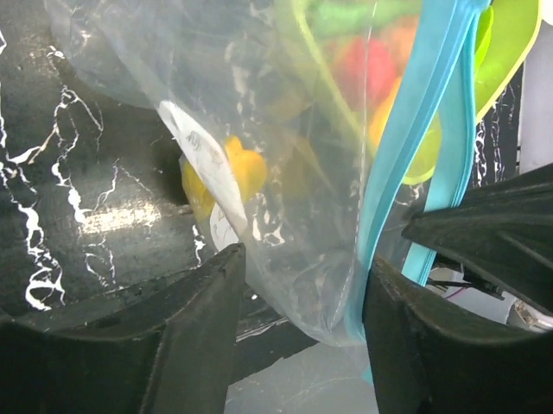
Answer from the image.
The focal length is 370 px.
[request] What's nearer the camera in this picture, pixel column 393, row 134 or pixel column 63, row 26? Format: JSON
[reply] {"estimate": "pixel column 393, row 134"}
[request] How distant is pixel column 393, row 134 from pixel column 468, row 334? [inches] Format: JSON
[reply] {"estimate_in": 2.5}
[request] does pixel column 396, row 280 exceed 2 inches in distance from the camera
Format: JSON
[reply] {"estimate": true}
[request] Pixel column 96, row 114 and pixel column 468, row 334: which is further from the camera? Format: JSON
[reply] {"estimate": "pixel column 96, row 114"}
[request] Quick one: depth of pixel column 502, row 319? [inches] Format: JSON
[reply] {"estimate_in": 28.4}
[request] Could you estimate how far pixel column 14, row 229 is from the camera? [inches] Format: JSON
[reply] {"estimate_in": 12.1}
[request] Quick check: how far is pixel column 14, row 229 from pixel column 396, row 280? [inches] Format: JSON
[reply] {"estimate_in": 12.4}
